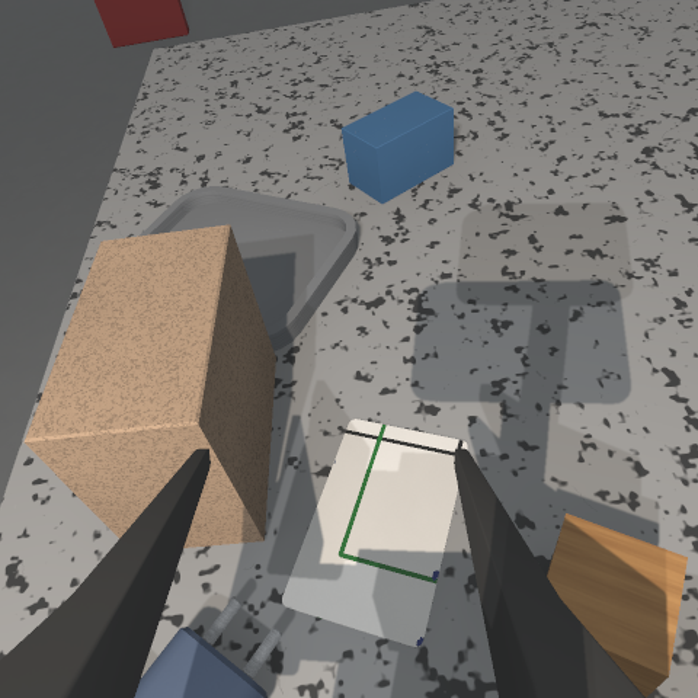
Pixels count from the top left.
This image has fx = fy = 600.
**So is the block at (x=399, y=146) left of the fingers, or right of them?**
Right

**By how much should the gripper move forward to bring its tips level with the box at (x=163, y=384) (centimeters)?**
2.1 cm

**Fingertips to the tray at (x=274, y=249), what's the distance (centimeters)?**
21.0 cm

